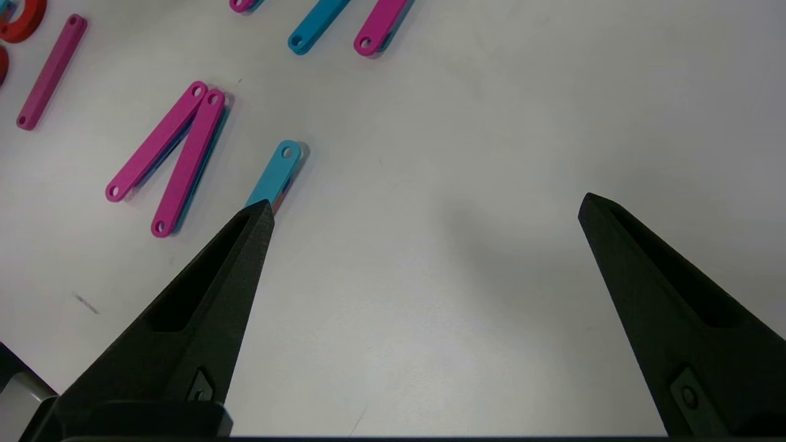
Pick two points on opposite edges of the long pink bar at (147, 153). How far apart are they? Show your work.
Real span ≈ 13.1 cm
Endpoints: (109, 200), (205, 84)
Span in the image = √((205 − 109)² + (200 − 84)²) = 151 px
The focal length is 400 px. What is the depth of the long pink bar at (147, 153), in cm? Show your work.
Depth = focal length × real span ÷ span in the image = 400 × 13.1 ÷ 151 = 34.7 cm
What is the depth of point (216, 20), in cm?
35.7
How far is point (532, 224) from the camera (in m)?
0.251
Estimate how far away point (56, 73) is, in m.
0.397
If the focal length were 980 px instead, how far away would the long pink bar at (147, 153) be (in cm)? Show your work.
Depth = focal length × real span ÷ span in the image = 980 × 13.1 ÷ 151 = 85.0 cm
